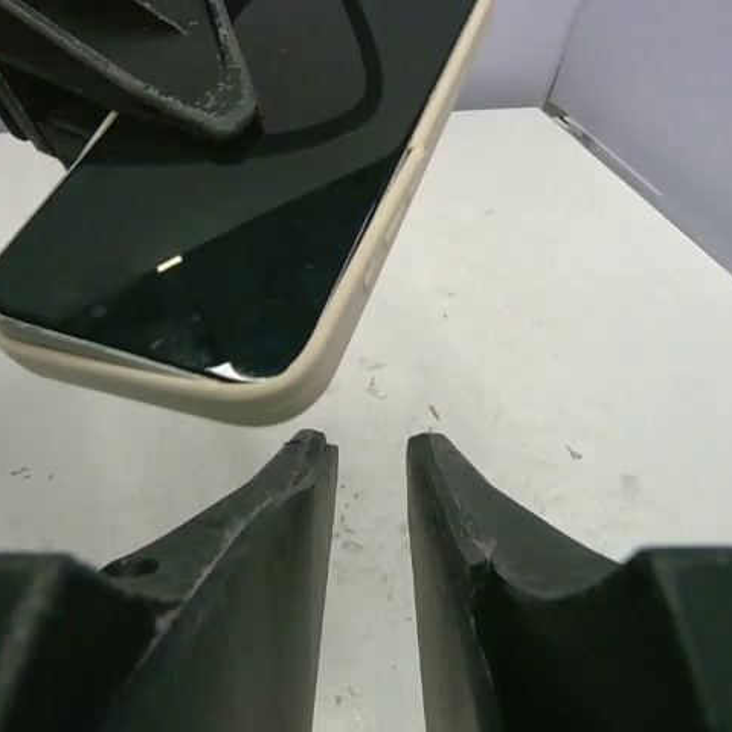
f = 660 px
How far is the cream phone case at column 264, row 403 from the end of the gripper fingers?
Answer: 0.039 meters.
